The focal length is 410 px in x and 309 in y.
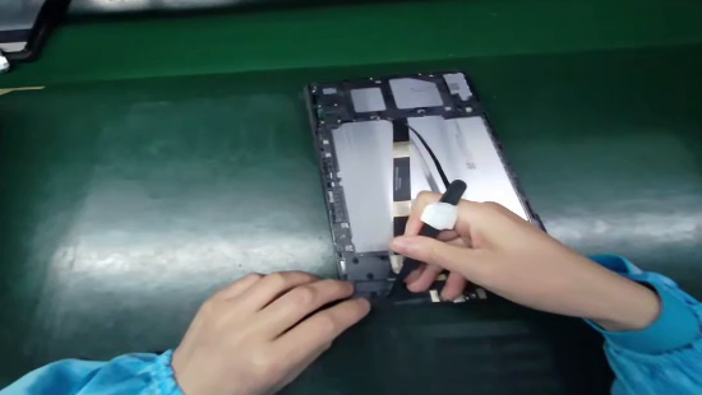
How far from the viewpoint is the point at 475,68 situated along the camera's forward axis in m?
0.412

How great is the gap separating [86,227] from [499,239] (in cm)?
32.3

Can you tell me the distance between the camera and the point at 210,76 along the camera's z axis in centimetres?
39.1

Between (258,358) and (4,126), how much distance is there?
36.7 centimetres

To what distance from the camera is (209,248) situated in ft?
1.159

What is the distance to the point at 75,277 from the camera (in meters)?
0.340

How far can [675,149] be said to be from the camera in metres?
0.398

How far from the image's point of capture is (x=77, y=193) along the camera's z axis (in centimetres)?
35.5

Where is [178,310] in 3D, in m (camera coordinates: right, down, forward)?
(-0.131, 0.109, 0.341)

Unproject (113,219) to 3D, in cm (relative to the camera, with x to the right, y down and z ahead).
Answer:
(-20.5, 2.7, 35.3)

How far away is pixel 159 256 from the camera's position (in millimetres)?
349

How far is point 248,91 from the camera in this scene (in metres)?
0.388

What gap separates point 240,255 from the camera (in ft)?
1.159

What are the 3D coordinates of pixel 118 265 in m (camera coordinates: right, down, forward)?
(-0.188, 0.072, 0.344)
